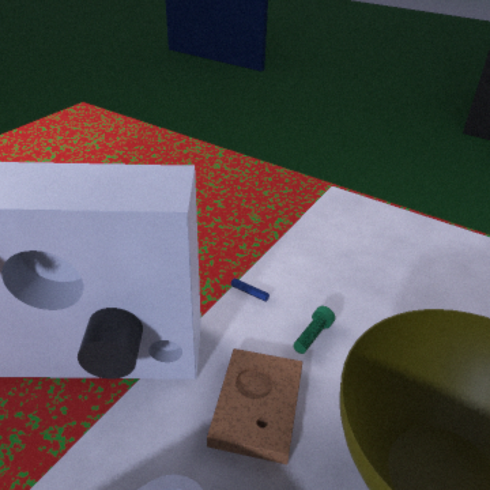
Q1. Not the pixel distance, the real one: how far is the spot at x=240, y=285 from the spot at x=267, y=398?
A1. about 0.108 m

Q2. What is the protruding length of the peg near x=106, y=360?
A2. about 0.025 m

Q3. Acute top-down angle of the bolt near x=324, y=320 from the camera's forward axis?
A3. about 33 degrees

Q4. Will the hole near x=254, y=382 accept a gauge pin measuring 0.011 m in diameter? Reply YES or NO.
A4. YES

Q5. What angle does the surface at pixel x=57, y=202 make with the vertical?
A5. about 90 degrees

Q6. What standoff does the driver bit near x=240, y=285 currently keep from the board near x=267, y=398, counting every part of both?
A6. about 0.057 m

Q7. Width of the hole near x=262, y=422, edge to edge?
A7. about 0.007 m

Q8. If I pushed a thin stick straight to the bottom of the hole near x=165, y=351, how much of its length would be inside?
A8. about 0.010 m

